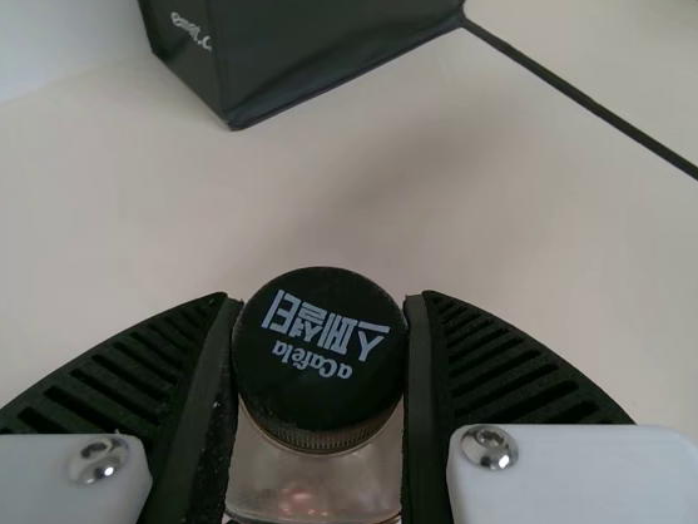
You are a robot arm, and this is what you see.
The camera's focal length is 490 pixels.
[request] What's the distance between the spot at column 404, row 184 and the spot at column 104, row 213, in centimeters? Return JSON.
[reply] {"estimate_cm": 22.0}
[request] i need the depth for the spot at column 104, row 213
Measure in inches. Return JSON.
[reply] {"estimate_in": 13.6}
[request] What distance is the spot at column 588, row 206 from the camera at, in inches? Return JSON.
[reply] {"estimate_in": 15.0}
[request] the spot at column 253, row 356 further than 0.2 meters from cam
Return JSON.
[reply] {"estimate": false}
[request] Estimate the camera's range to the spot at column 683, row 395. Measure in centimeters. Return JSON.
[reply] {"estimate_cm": 30.0}
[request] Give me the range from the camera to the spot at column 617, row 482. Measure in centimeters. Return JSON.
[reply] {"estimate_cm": 6.2}
